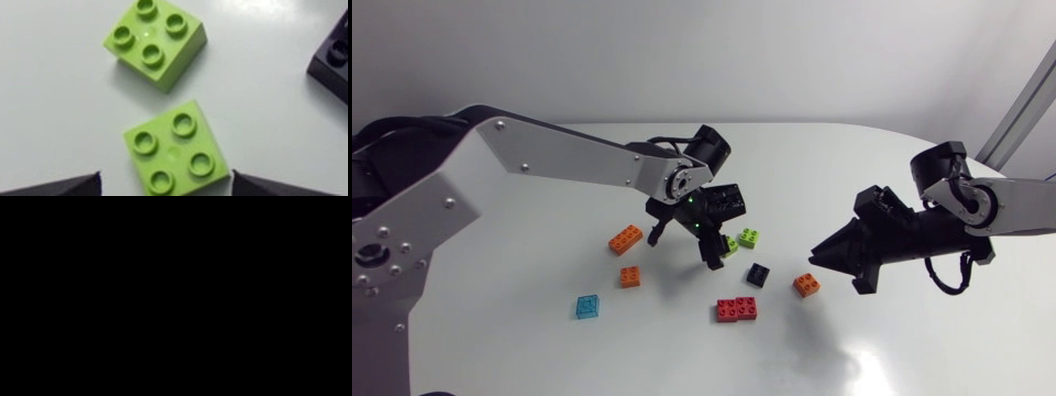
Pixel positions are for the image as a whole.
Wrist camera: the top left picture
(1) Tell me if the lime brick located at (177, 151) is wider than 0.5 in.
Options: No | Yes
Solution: Yes
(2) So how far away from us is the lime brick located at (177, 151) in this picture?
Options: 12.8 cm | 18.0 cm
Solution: 12.8 cm
